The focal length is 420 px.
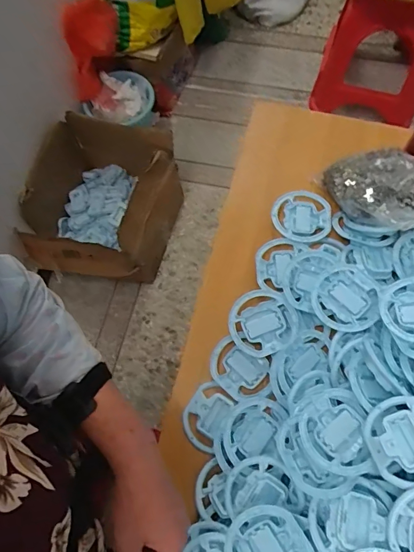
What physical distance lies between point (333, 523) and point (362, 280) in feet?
1.138

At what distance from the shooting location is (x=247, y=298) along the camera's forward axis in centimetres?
68.1

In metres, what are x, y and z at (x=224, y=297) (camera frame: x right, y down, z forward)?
(0.040, 0.048, 0.957)

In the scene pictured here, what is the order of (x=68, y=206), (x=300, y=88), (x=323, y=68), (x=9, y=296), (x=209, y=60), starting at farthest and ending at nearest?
(x=209, y=60) > (x=300, y=88) > (x=323, y=68) > (x=68, y=206) > (x=9, y=296)

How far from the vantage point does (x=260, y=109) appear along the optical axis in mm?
898

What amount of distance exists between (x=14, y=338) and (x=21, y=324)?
1.5 cm

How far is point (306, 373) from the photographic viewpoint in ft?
2.085

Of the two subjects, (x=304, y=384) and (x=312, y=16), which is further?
(x=312, y=16)

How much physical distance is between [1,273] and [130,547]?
0.298m

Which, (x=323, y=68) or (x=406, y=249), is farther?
(x=323, y=68)

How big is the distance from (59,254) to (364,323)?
104.2 cm

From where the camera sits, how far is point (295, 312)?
68.0 centimetres

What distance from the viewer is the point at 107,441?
0.421m

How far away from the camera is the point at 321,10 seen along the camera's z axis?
86.54 inches

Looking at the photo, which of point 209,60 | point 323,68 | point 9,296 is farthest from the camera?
point 209,60

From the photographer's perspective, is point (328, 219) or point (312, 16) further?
point (312, 16)

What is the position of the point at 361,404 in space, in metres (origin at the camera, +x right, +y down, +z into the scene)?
(0.208, 0.172, 0.569)

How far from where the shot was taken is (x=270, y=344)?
66.5 cm

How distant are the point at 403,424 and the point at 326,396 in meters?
0.103

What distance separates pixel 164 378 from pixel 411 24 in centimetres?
151.1

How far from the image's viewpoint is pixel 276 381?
0.641m

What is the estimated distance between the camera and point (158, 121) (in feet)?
6.713

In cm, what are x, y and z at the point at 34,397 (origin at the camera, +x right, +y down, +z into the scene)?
(-18.0, 12.7, 44.4)
